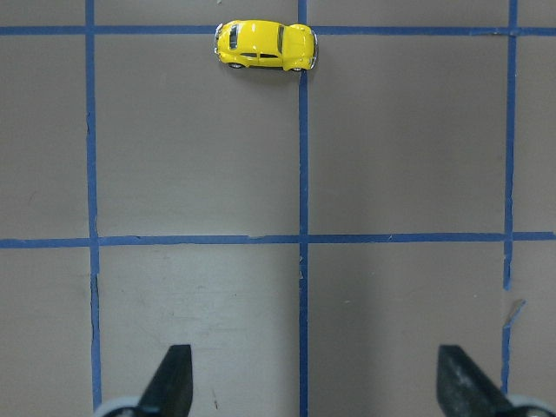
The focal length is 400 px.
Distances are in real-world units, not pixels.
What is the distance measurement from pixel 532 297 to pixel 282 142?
0.350 m

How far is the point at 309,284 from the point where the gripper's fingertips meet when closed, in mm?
311

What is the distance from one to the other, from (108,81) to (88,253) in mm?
198

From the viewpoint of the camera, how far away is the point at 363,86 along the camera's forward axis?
1.524 ft

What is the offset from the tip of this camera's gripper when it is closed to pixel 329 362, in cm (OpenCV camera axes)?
(4.4, 12.4, 31.2)

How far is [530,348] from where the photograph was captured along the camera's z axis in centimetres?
47.9

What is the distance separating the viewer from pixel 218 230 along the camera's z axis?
46.4cm

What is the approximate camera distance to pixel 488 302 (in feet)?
1.561

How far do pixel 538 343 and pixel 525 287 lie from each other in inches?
2.75

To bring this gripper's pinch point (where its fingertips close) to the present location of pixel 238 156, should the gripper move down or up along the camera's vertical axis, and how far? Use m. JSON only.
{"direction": "up", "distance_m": 0.117}

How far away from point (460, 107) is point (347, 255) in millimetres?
217

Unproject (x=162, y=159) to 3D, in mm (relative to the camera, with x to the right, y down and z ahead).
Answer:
(-136, -55, 460)

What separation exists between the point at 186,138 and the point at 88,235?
0.520ft

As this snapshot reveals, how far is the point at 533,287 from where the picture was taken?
18.80 inches

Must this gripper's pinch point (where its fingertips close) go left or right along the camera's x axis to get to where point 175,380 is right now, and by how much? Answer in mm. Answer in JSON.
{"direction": "left", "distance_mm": 45}

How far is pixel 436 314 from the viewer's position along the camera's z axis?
47.4 cm

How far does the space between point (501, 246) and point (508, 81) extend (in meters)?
0.194

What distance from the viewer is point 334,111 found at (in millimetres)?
465

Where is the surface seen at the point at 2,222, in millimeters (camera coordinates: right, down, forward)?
(-319, 17, 457)

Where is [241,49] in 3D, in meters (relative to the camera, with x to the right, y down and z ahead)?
(-0.043, -0.167, 0.424)

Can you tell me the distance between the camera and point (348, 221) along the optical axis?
0.468m

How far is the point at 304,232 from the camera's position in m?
0.467
